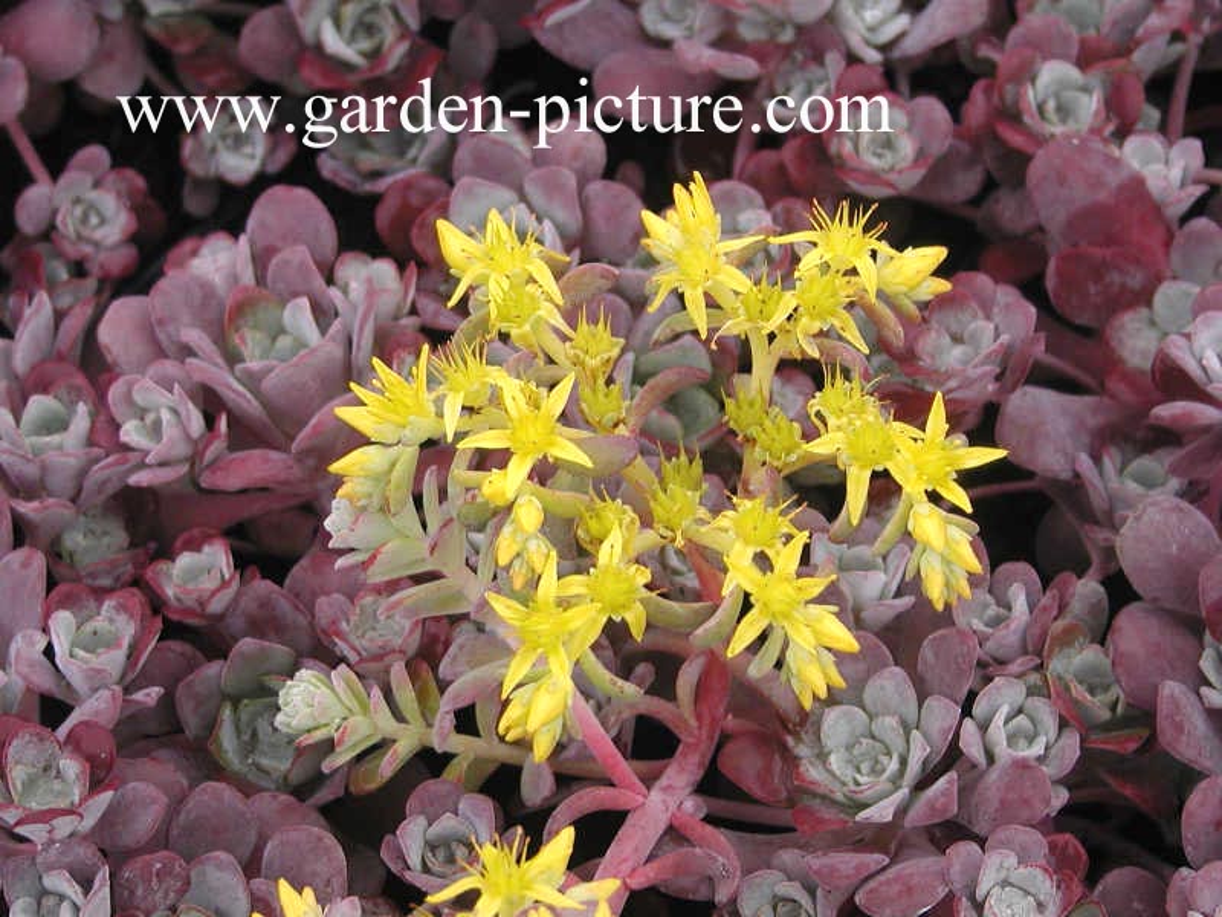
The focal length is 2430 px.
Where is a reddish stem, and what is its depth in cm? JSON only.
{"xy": [1183, 89], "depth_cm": 39.8}
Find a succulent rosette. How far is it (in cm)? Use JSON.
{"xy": [877, 755], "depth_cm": 31.1}
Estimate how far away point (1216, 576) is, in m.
0.32
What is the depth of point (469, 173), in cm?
37.4
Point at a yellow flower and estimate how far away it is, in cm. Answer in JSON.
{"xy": [790, 622], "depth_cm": 28.4}
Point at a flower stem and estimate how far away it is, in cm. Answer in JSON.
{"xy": [524, 754], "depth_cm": 31.4}
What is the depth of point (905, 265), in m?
0.32
